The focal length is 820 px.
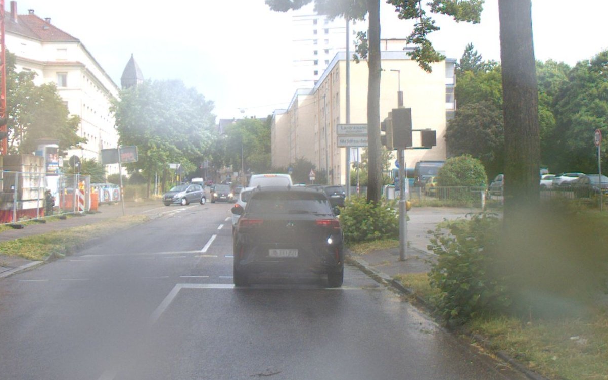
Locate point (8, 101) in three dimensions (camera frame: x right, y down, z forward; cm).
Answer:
(-1737, -494, 4733)

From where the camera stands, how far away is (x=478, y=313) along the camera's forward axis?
9009 millimetres

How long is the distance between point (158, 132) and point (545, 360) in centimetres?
7315

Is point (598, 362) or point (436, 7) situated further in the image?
point (436, 7)

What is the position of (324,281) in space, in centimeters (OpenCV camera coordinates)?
(31, 132, 1240)

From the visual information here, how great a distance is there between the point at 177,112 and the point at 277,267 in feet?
207

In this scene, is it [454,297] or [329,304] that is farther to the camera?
[329,304]

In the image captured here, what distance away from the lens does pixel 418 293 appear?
11594mm

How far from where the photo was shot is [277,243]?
486 inches

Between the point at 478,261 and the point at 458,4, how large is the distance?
14.1 meters

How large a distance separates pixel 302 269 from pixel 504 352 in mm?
5032

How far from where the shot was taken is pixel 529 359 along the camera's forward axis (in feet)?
23.8

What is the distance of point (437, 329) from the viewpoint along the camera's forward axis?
29.5 ft

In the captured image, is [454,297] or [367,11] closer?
[454,297]

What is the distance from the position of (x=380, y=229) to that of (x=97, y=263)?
704 cm

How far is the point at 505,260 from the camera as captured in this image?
8907 mm

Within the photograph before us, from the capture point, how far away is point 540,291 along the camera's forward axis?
29.0 feet

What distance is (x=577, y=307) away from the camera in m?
8.82

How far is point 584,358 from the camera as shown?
683 cm

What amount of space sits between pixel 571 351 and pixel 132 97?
2790 inches

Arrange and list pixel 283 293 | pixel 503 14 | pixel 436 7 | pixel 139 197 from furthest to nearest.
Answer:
pixel 139 197
pixel 436 7
pixel 283 293
pixel 503 14

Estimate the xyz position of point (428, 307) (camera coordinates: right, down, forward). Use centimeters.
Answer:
(149, 135, 988)

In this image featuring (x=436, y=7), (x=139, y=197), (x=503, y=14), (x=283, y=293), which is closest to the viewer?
(x=503, y=14)
